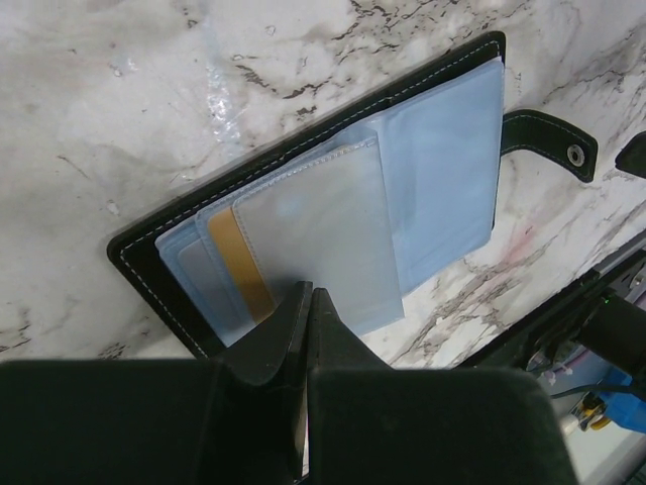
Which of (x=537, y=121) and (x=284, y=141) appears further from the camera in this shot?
(x=537, y=121)

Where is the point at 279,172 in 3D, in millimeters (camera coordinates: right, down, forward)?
(-15, -24, 125)

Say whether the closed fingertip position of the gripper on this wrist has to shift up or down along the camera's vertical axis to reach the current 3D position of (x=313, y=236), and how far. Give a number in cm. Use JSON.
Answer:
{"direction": "up", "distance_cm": 2.2}

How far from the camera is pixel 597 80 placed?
0.689 feet

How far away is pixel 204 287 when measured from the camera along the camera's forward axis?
127 millimetres

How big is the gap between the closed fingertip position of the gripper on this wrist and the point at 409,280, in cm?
6.1

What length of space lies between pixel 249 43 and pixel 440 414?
10.5 cm

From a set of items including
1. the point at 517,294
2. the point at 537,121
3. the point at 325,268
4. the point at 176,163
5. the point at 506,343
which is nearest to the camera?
the point at 176,163

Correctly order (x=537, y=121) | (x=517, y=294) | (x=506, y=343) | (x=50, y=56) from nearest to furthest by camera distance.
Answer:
(x=50, y=56), (x=537, y=121), (x=517, y=294), (x=506, y=343)

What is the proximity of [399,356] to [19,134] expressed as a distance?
0.701 feet

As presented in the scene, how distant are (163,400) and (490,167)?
0.173 meters

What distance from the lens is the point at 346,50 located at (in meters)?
0.122

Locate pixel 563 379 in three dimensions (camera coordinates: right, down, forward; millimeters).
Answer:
(299, 166, 492)

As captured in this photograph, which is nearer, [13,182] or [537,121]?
[13,182]

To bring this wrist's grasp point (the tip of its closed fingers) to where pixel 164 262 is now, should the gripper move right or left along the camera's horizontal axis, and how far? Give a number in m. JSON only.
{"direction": "left", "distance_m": 0.041}

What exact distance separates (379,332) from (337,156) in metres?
0.118

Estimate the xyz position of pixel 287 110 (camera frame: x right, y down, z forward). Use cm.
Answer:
(-1.2, -4.2, 12.1)

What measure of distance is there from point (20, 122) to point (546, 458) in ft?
0.366

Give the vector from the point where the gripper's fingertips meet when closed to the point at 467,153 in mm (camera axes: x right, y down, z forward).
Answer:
(65, -57, 13)

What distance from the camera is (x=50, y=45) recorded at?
0.084m

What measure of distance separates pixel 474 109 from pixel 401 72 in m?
0.035

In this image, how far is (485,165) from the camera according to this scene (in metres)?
0.171

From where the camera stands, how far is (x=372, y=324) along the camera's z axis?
188 mm

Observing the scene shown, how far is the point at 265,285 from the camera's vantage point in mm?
141

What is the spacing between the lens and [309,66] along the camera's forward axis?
118mm

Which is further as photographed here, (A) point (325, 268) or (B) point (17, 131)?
(A) point (325, 268)

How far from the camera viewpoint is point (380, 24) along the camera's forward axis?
0.406 ft
